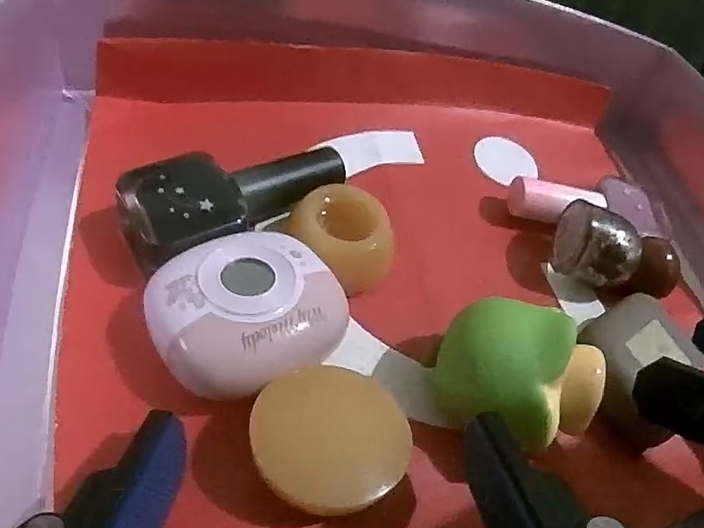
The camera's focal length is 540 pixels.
To get to the green-and-cream toy at (509, 369), must the flat orange disc at (331, 438) move right or left in the picture?
[1] right
[2] left
[1]
Judging by the photo, is the flat orange disc at (331, 438) more to the left or more to the right than the black bottle at (222, 190)?
[1] left
[2] right
[2]
With the gripper fingers opening to 3 cm, is the pink round-cornered case at (244, 317) narrow enough to fit between them?
[1] No
[2] Yes
[1]
Taking the green-and-cream toy at (509, 369) as the fixed target, in which direction, right or left, must the pink round-cornered case at (244, 317) travel within the frame?
[1] left
[2] right
[2]
To place the black bottle at (222, 190) at the flat orange disc at (331, 438), would a person move it down or up in the picture?
[1] down
[2] up
[1]
With the black bottle at (222, 190) as the reference, is the green-and-cream toy at (509, 369) down or up on screen?
[1] down
[2] up
[1]
Picture-wise, does getting the pink round-cornered case at (244, 317) to the black bottle at (222, 190) require moving it down or up?
[1] up
[2] down
[1]
